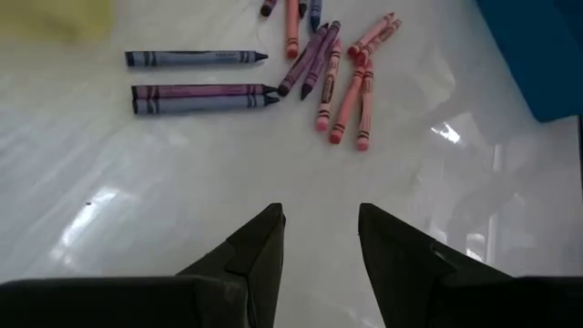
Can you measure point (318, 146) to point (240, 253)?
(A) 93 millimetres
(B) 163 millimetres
(B)
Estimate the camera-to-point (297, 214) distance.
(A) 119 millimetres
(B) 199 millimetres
(B)
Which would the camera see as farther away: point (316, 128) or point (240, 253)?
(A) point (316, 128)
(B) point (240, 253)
(A)
